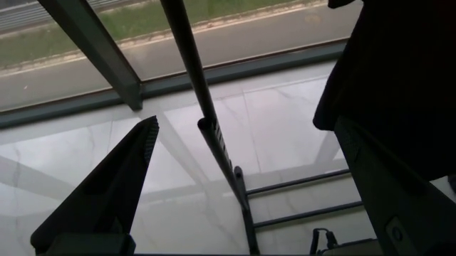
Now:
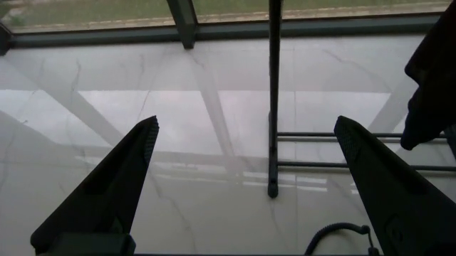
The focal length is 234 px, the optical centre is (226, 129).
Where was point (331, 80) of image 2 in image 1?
[285, 120]
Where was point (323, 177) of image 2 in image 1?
[299, 229]
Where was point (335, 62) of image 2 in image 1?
[285, 99]
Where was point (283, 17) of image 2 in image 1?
[226, 61]
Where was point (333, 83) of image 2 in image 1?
[287, 123]
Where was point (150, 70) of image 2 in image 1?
[101, 144]
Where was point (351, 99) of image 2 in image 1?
[307, 137]
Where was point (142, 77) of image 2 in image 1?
[93, 154]
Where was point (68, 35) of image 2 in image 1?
out of view
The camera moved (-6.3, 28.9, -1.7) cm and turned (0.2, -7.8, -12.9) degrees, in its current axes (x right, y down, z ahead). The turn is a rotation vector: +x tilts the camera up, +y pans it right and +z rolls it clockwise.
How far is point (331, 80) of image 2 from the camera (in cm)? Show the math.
Same point in image 1: (285, 120)
Lens distortion: small
Without the rotation = (285, 120) rotated by (-0.2, 7.8, 12.9) degrees = (321, 138)
Disparity in y = 138 − 80 = 58 px
Pixels from centre = 138 − 129 = 9 px
Depth = (focal length × move down − pixels from centre × move ahead) / disparity = (234 × 28.9 − 9 × (-1.7)) / 58 = (6762.6 − (-15.3)) / 58 = 6777.9 / 58 = 116.9 cm
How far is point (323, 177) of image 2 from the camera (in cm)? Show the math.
Same point in image 1: (299, 229)
Lens distortion: small
Without the rotation = (299, 229) rotated by (-0.2, 7.8, 12.9) degrees = (309, 253)
Disparity in y = 253 − 177 = 76 px
Pixels from centre = 253 − 129 = 124 px
Depth = (focal length × move down − pixels from centre × move ahead) / disparity = (234 × 28.9 − 124 × (-1.7)) / 76 = (6762.6 − (-210.8)) / 76 = 6973.4 / 76 = 91.8 cm
